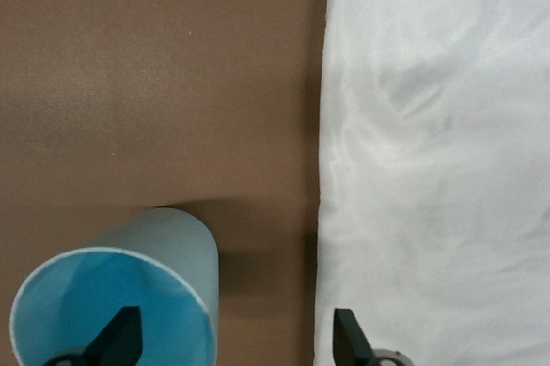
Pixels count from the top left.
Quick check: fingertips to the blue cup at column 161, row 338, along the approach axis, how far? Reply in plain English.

Measured along the approach axis, the fingertips are short of the blue cup at column 161, row 338 by 0.018 m.

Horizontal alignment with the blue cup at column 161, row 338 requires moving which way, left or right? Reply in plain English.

With the gripper as reference, the blue cup at column 161, row 338 sits to the left.

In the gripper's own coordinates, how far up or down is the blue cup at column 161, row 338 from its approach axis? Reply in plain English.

In tool coordinates, the vertical delta from the gripper's pointing axis to the blue cup at column 161, row 338 is 0.011 m down.

